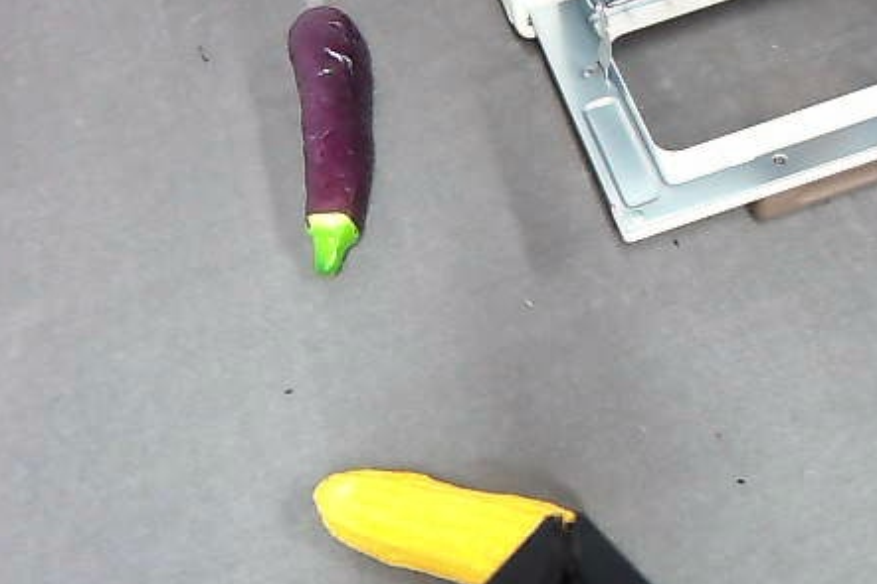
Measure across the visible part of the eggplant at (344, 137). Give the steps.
Actual span ≈ 3.8 cm
Opposite edges: (303, 142), (370, 135)
Span in pixels = √((370 - 303)² + (142 - 135)²) = 67 px
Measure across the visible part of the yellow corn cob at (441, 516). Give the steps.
Actual span ≈ 3.9 cm
Opposite edges: (429, 572), (448, 485)
Span in pixels = √((448 - 429)² + (572 - 485)²) = 89 px
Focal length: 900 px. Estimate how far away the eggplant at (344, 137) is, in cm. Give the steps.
Depth = focal length · actual span / span in pixels = 900 · 3.8 / 67 = 51.0 cm
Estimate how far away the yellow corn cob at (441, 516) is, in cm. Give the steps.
Depth = focal length · actual span / span in pixels = 900 · 3.9 / 89 = 39.4 cm
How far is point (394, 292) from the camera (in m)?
0.49
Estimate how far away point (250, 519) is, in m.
0.45
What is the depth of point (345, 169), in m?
0.49
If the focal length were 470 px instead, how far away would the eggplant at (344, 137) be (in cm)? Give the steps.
Depth = focal length · actual span / span in pixels = 470 · 3.8 / 67 = 26.7 cm
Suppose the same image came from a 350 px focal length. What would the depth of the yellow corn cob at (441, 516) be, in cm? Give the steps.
Depth = focal length · actual span / span in pixels = 350 · 3.9 / 89 = 15.3 cm
